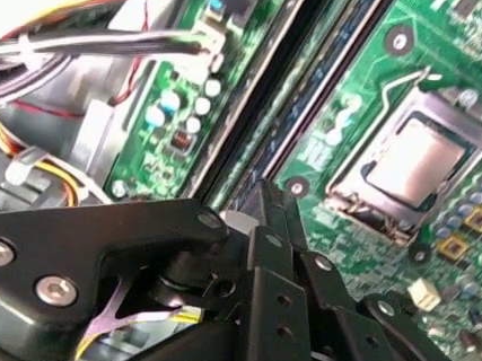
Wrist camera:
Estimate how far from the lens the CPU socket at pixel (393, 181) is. That's 20.4 centimeters.
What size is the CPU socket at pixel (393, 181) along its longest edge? Roughly 6.6 centimeters.
